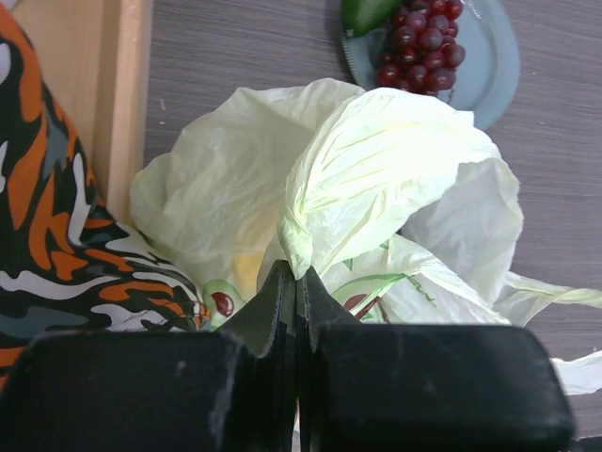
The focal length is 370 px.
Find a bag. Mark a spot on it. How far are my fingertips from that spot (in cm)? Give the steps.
Where the fingertips would meet: pixel (293, 273), depth ≈ 14.9 cm
Bag: pixel (308, 176), depth ≈ 13.3 cm
Forward = object depth − fingertip depth = 13.3 − 14.9 = -1.6 cm
Right of the fingertips ≈ 0.6 cm
Down from the fingertips ≈ -3.7 cm
Distance = √(forward² + right² + down²) = √((-1.6)² + 0.6² + (-3.7)²) = 4.1 cm
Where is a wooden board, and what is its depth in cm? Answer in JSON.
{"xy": [92, 44], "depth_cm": 32.0}
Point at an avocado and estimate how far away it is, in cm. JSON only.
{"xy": [362, 16], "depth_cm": 33.5}
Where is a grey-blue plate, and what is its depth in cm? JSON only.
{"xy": [485, 85], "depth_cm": 42.1}
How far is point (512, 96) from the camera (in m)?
0.421
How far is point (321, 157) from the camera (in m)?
0.136
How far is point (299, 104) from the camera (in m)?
0.195
